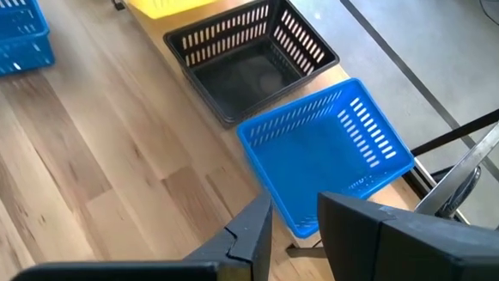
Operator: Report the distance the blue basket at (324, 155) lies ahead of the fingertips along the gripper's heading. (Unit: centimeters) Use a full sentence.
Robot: Counting only the direction the gripper points, the blue basket at (324, 155) is ahead of the jaw tips by 23.0 cm.
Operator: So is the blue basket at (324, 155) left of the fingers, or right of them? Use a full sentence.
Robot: With the gripper as reference, the blue basket at (324, 155) sits to the right.
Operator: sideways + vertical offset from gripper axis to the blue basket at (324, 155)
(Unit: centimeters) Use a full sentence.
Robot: To center the blue basket at (324, 155) on the tool axis, the gripper moves 5.5 cm right and 6.6 cm down.
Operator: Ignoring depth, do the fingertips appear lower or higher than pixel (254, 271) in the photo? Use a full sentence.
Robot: The fingertips are higher in the photo.
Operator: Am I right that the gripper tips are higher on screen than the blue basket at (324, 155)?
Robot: No.
